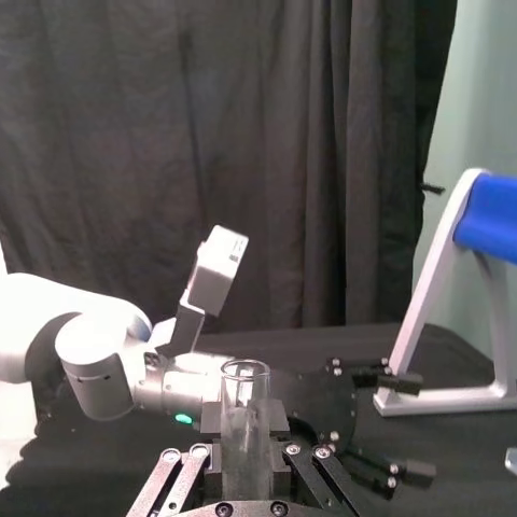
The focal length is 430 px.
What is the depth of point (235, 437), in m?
0.14
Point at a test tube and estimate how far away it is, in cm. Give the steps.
Location: (246, 388)
Edges: (220, 430), (269, 429)
Size in the image = sqrt((269 - 220)**2 + (430 - 429)**2) = 49 px
Physical size ~ 1.7 cm
Distance from the camera = focal length * physical size / size in the image = 430 * 1.7 / 49 = 14.9 cm
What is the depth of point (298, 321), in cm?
114.0
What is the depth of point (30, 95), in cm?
116.3
